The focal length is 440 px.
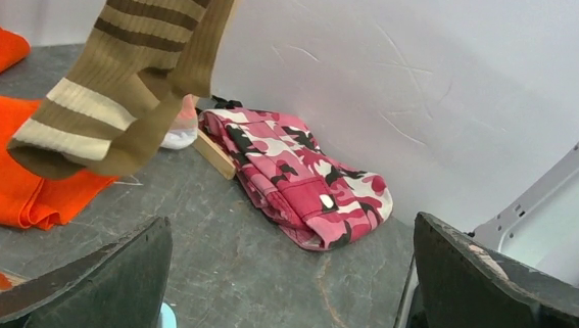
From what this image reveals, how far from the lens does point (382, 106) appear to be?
0.817 meters

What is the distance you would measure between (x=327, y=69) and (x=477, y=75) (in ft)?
0.869

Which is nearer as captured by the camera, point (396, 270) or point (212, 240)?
point (212, 240)

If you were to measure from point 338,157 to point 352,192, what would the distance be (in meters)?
0.145

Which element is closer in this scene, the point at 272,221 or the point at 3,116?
the point at 3,116

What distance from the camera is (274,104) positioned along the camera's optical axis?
2.936 feet

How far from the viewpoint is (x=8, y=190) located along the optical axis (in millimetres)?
435

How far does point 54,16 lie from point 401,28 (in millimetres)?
600

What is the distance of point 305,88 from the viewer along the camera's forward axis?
2.825 feet

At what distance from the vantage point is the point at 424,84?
30.61 inches

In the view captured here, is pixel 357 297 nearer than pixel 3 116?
No

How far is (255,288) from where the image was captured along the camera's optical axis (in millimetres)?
511

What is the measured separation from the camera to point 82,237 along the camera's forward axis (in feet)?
1.502

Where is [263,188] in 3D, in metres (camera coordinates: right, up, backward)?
(-0.036, -0.035, -0.629)

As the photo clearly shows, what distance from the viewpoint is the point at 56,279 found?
0.092 meters

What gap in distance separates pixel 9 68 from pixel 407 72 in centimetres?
63.1

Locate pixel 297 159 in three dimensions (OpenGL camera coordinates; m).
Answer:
(0.014, 0.007, -0.725)

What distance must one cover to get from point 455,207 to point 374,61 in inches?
12.28

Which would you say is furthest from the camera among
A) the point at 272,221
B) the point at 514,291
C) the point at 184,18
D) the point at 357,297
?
the point at 272,221

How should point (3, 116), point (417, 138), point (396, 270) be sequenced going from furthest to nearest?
1. point (417, 138)
2. point (396, 270)
3. point (3, 116)

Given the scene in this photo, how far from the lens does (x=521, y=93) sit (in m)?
0.724

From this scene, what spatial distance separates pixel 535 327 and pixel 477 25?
2.446 feet

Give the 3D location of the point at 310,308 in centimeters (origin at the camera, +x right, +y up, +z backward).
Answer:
(2.6, -17.3, -52.7)
